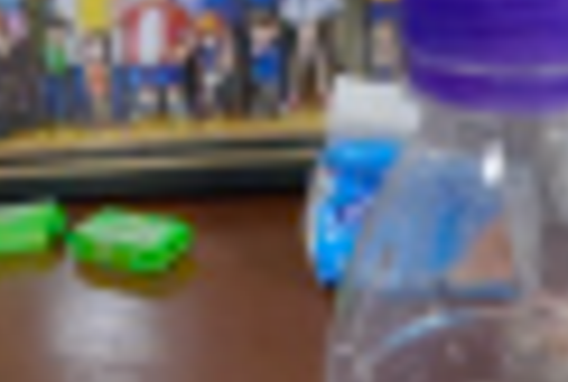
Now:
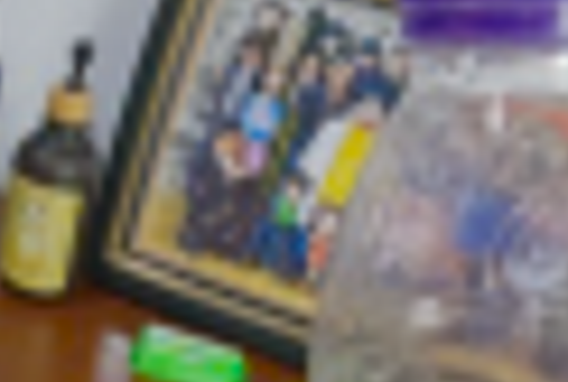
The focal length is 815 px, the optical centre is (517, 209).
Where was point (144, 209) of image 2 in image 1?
out of view
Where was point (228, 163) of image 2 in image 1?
out of view
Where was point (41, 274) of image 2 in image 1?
out of view
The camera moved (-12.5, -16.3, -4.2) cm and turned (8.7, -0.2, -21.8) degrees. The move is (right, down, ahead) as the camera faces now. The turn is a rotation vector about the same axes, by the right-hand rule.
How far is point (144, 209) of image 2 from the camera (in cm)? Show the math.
In image 1: out of view, so can't triangulate
Estimated depth: about 61.7 cm
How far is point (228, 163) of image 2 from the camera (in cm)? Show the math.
In image 1: out of view, so can't triangulate
Estimated depth: about 62.1 cm
